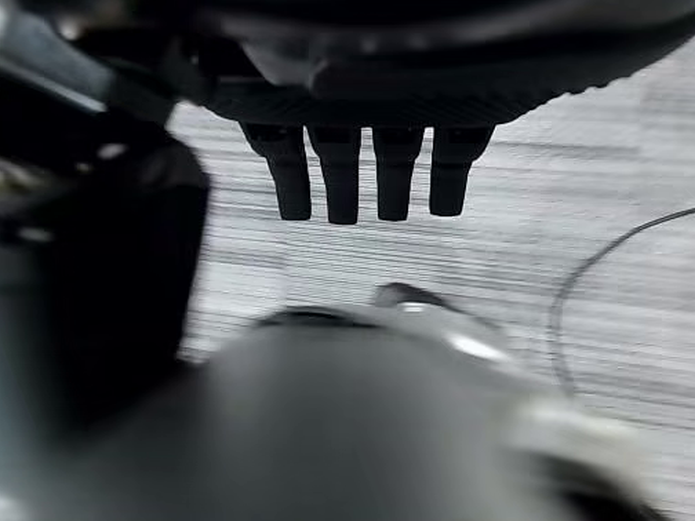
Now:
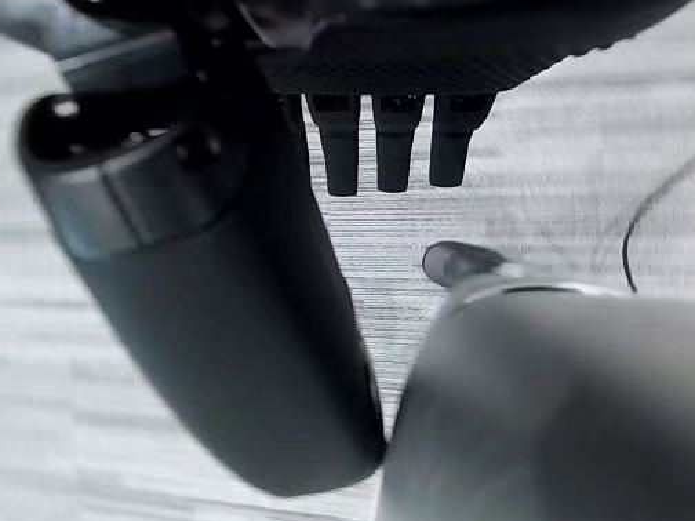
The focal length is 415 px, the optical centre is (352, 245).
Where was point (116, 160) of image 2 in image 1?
moved
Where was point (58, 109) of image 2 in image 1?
on the gripper
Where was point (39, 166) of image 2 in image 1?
on the gripper
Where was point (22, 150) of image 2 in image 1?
on the gripper
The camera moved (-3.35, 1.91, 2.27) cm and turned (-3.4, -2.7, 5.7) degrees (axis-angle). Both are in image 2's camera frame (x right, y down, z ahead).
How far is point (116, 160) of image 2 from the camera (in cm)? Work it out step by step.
Match in image 1: it moved, so can't triangulate
Depth ≈ 5.6 cm
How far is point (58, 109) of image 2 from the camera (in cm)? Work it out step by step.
Match in image 1: it moves with the camera, so can't triangulate
Depth ≈ 6.2 cm
